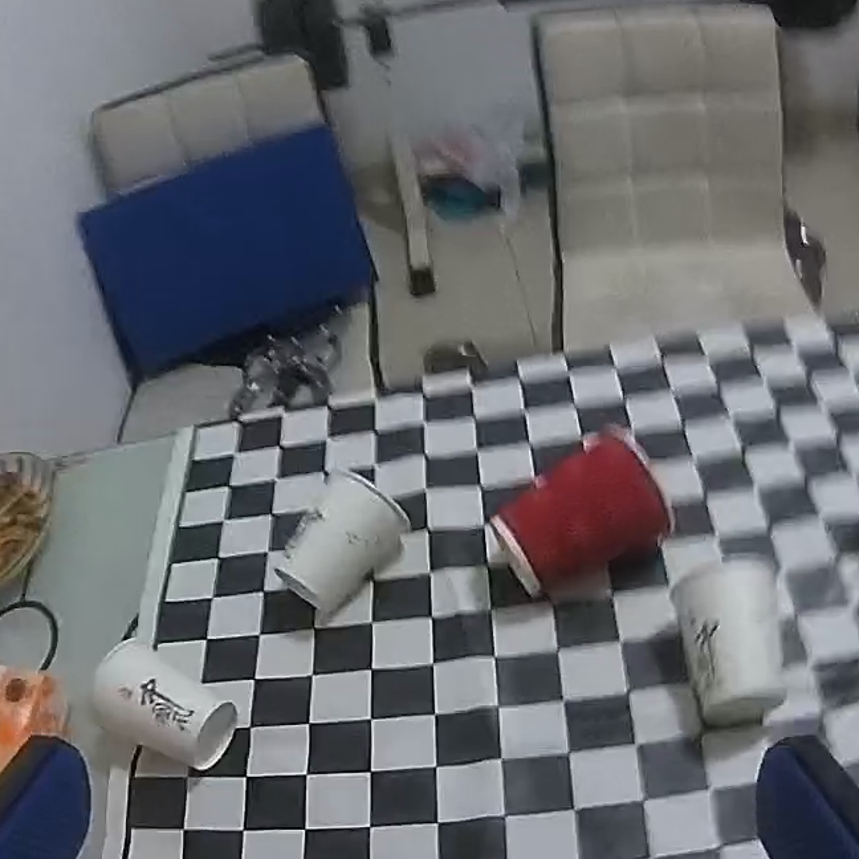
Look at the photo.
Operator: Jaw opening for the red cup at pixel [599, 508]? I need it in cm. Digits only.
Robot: 8
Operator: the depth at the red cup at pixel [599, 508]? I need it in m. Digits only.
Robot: 0.56
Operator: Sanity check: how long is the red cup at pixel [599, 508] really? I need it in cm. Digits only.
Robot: 12
